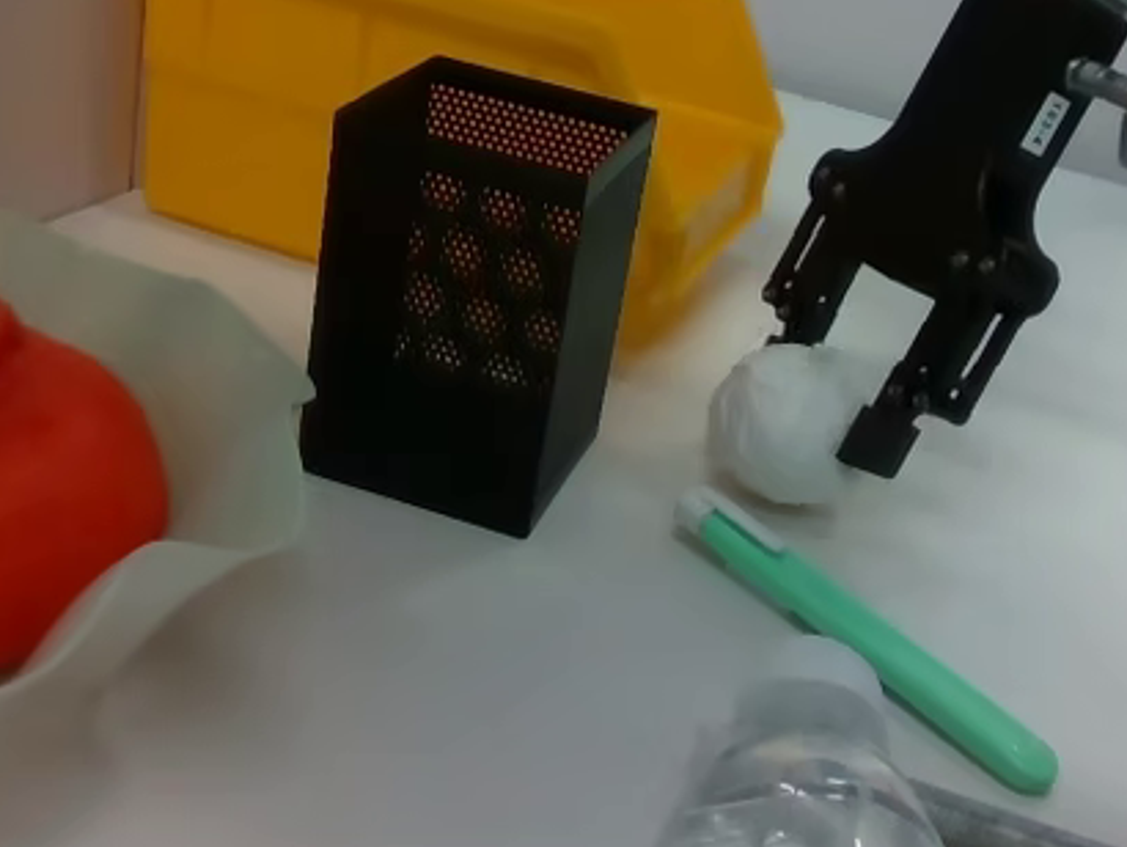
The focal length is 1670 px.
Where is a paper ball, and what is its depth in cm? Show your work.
Location: (787, 413)
Endpoints: (767, 500), (810, 347)
Span in the image = √((810 - 767)² + (500 - 347)²) = 159 px
True span ≈ 4.8 cm
Distance from the camera = focal length · true span / span in the image = 1670 · 4.8 / 159 = 50.4 cm
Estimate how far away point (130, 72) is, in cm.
63.5
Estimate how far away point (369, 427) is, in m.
0.472
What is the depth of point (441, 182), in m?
0.439
